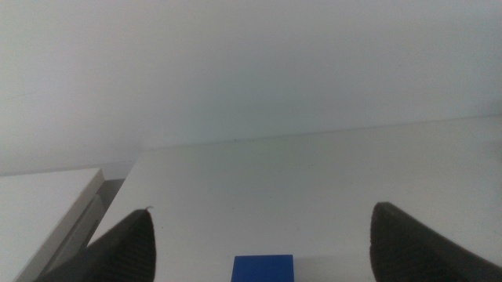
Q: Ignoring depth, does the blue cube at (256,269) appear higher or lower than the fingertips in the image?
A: lower
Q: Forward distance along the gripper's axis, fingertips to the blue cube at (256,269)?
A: 134 mm
